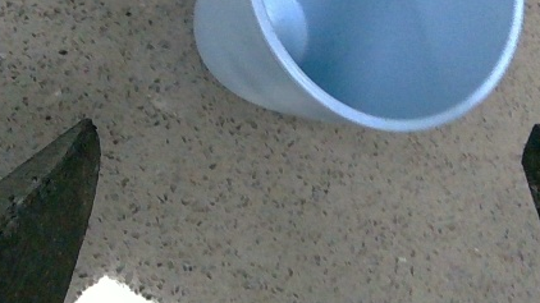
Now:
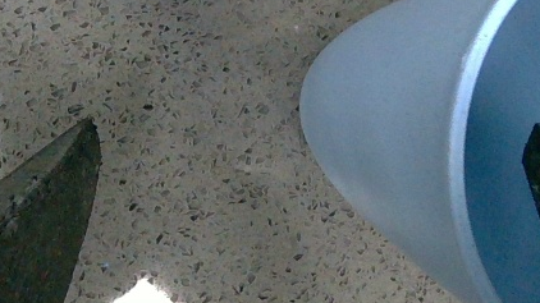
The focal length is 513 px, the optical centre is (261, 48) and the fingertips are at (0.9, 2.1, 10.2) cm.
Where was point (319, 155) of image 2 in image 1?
[218, 76]
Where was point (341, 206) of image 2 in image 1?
[245, 119]
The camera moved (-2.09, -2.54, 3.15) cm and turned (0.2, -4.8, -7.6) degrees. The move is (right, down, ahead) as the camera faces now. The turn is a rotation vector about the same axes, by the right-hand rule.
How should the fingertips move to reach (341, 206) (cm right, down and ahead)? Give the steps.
Same point in image 1: (245, 119)
Lens distortion: small
Corrected for the turn = (245, 119) rotated by (-0.2, 4.8, 7.6) degrees = (278, 121)
Parallax in y = 121 - 206 = -85 px
Pixels from centre = 121 - 48 = 73 px
Depth = (focal length · move down - pixels from centre · move ahead) / parallax = (513 · (-2.54) - 73 · 3.15) / (-85) = (-1303.02 - 229.95) / (-85) = -1532.97 / (-85) = 18.0 cm
Right of the camera = (x - centre x) · depth / focal length = (341 - 261) · 18.0 / 513 = 2.8 cm
Down from the camera = (y - centre y) · depth / focal length = (206 - 48) · 18.0 / 513 = 5.5 cm
Offset = (right, down, depth) - fingertips = (2.8, 5.5, 18.0) - (0.9, 2.1, 10.2) = (1.9, 3.4, 7.8) cm
Would closing now pinch that exact spot? no
